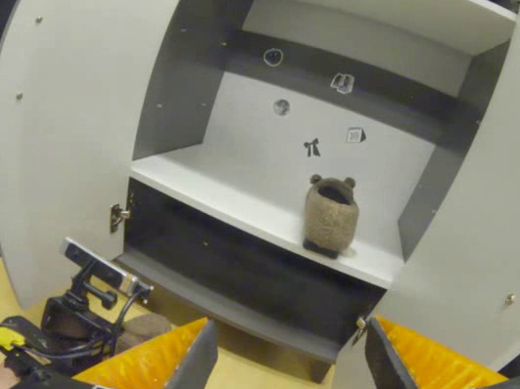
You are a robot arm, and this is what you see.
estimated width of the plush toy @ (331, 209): 7.1 cm
